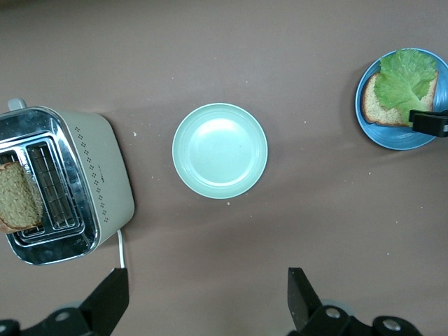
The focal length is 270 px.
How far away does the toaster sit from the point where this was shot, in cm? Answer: 47.9
